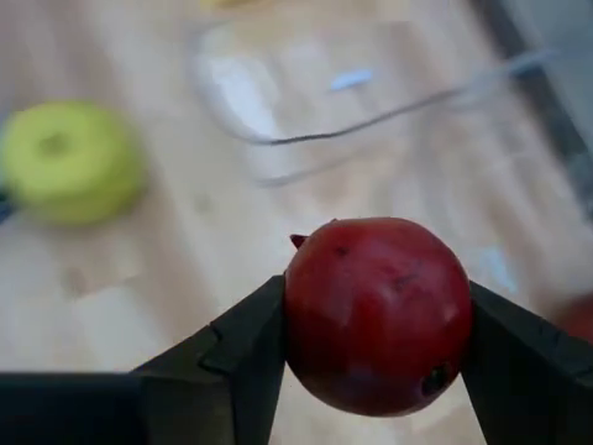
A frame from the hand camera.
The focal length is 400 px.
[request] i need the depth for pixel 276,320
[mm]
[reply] 85 mm
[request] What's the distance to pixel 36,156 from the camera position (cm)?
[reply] 23.5 cm
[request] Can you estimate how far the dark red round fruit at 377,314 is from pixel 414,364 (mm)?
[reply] 12 mm
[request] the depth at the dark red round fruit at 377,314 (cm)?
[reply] 7.7 cm
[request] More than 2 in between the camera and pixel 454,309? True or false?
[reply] true
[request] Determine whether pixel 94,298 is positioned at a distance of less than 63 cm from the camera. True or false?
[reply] true
